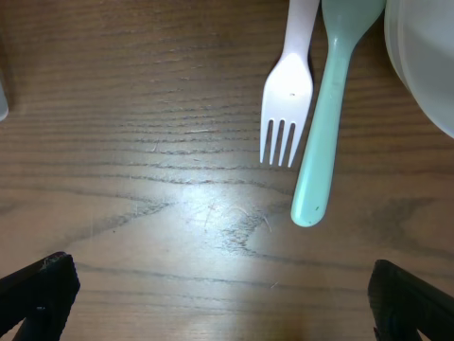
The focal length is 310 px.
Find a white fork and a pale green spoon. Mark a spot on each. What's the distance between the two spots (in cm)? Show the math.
White fork: at (289, 85), depth ≈ 15.9 cm
Pale green spoon: at (350, 15), depth ≈ 14.5 cm
Offset in the image plane ≈ 4.0 cm
Depth offset = 15.9 - 14.5 = 1.4 cm
Straight-line distance = sqrt(offset in the image plane^2 + depth offset^2) = sqrt(4.0^2 + 1.4^2) = 4.2 cm
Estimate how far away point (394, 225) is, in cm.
19.0
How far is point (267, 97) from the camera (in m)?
0.16
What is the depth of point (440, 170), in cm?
17.4
